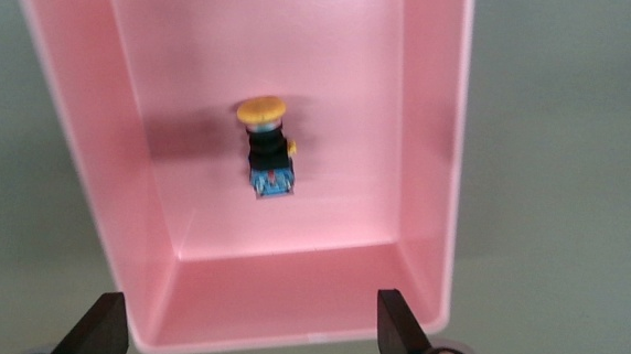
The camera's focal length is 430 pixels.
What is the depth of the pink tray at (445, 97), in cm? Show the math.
Physical span ≈ 24.4 cm
Edges: (60, 115), (463, 115)
Span in the image = 463 − 60 = 403 px
Distance = focal length × physical span / span in the image = 430 × 24.4 / 403 = 26.0 cm
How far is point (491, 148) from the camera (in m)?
0.37
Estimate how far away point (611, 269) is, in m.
0.42
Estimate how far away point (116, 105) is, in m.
0.32
